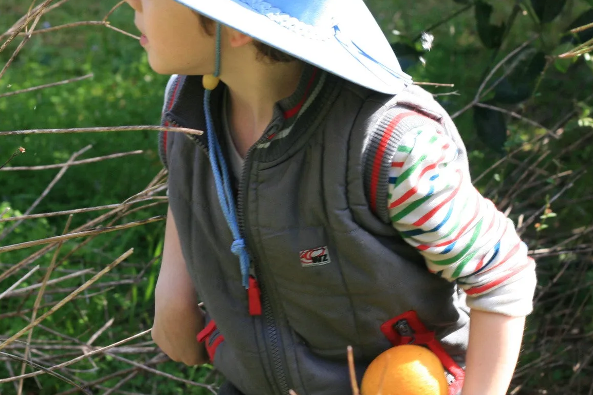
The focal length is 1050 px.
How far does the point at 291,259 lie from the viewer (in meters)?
1.48

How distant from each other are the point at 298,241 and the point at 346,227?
8cm

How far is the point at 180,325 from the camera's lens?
5.80 feet

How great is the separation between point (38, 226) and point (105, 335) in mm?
441

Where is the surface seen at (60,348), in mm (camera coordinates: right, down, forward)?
(-489, 312, 2174)

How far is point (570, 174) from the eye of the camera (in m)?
2.83

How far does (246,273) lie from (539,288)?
123 cm

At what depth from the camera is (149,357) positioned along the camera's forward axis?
8.46ft

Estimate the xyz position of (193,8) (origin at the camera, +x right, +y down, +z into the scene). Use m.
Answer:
(-0.12, -0.23, 1.25)

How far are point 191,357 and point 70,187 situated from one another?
1458 mm

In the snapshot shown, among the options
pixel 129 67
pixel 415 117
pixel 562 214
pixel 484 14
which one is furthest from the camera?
pixel 129 67

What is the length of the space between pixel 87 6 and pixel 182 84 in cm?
353

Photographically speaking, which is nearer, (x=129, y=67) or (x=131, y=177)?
(x=131, y=177)

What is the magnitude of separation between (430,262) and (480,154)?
1.47m

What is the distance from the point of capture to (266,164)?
1.46 m

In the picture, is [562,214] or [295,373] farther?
[562,214]

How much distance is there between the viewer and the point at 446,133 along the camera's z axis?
1.45 m

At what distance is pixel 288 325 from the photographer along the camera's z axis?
61.1 inches

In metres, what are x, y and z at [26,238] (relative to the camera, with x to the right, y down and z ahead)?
(-0.74, 0.11, 2.85)

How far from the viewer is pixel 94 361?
2.36m

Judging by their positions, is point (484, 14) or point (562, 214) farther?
point (562, 214)

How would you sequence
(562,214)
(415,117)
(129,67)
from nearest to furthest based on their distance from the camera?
(415,117)
(562,214)
(129,67)

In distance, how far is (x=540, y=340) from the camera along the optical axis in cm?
252
